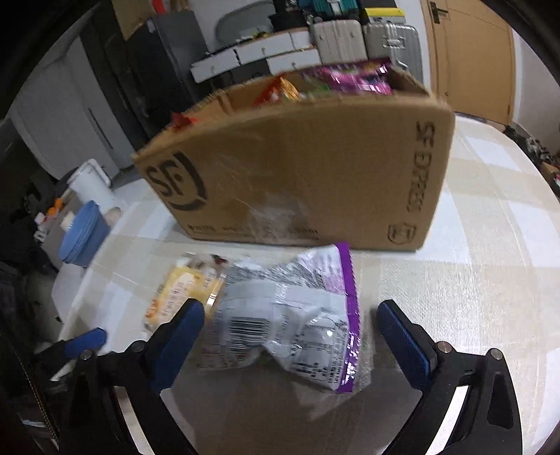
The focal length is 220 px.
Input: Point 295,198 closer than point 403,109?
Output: no
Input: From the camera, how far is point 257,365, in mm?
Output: ~118 mm
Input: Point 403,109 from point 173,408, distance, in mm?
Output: ~221 mm
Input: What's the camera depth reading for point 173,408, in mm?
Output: ~104 mm
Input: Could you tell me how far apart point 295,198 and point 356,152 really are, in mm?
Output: ~44 mm
